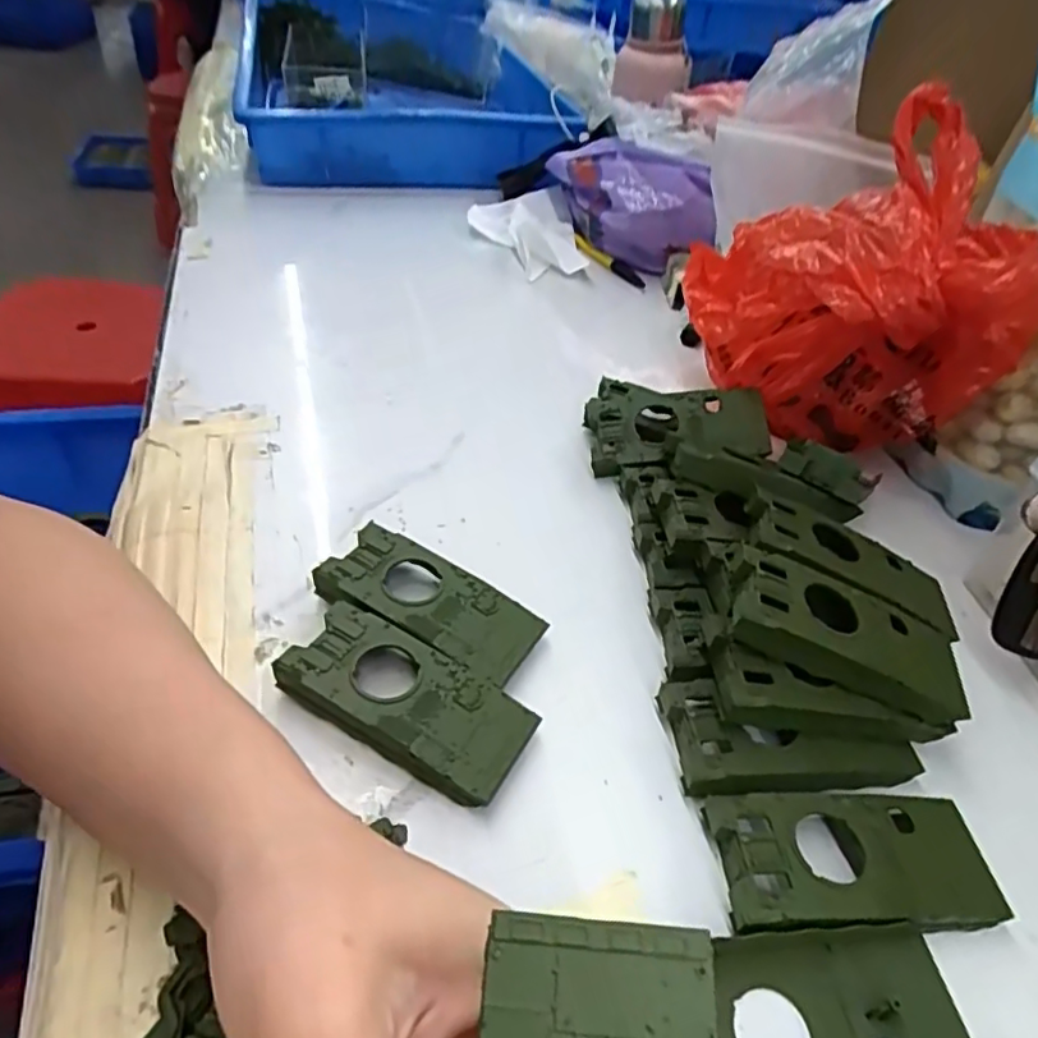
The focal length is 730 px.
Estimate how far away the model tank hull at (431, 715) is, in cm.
30.4
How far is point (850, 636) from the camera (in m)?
0.304
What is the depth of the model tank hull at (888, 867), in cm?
27.3
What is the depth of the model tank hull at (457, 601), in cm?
34.2
